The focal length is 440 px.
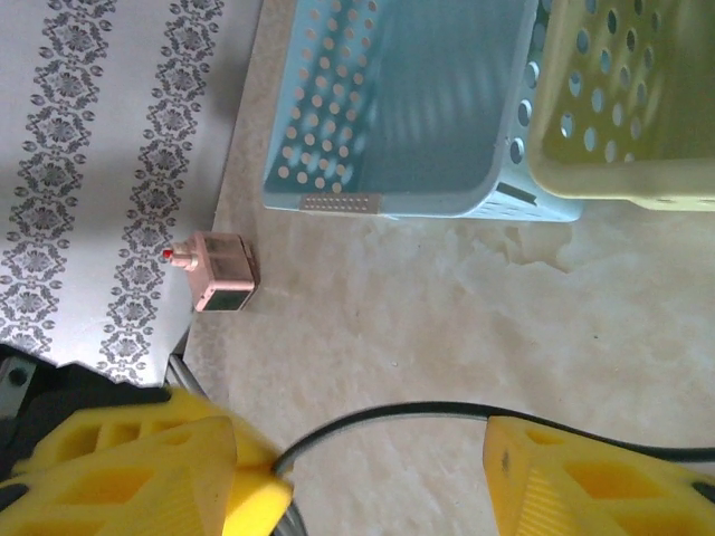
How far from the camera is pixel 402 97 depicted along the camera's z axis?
0.34 meters

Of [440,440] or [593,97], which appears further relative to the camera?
[440,440]

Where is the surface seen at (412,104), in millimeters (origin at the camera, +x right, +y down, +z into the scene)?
(41, -125, 325)

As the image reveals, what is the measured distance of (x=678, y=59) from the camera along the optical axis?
189 millimetres

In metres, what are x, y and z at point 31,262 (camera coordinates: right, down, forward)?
(-0.439, -0.013, 0.586)

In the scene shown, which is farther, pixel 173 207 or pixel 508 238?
pixel 173 207

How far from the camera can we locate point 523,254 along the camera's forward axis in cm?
24.1

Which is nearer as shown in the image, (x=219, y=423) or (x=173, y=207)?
(x=219, y=423)

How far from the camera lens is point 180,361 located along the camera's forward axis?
702 millimetres

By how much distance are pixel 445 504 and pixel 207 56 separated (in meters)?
0.67

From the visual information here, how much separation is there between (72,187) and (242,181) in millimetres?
239

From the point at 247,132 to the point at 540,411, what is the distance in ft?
1.67

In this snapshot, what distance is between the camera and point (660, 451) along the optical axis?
0.18m

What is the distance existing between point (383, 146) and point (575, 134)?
0.20m

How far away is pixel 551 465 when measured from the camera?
0.07 metres

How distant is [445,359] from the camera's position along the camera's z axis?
273 millimetres

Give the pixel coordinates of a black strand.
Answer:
(415, 411)

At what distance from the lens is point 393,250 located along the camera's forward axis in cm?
32.5
